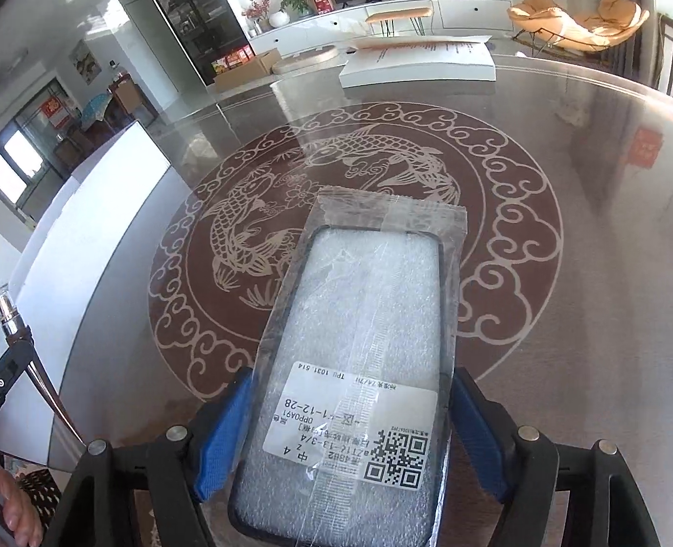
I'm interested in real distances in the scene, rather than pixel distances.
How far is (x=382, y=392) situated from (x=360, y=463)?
26mm

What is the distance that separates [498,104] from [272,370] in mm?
311

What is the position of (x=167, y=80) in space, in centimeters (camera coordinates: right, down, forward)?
(-254.5, -292.6, 331.2)

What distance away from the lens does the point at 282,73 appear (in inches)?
88.03

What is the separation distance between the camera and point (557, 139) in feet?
0.626

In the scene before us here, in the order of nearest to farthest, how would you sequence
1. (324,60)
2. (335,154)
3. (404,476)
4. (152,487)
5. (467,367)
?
(152,487), (404,476), (467,367), (335,154), (324,60)

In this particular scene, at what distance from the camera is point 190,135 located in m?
0.451

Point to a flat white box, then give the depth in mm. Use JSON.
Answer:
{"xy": [418, 61], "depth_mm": 290}

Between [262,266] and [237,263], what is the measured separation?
0.079 ft

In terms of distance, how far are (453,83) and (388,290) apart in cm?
31.1

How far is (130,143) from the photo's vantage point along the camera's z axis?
0.338 meters

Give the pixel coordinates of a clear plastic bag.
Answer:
(369, 309)

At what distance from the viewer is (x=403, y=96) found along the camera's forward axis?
28.8 centimetres

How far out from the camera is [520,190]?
0.570 feet

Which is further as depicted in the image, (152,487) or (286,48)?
(286,48)

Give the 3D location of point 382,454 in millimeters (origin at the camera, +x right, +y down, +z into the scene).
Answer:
(14, 58, 84)

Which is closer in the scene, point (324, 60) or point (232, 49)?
point (324, 60)

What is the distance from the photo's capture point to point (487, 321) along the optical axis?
0.136 m

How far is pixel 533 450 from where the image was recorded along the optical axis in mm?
54
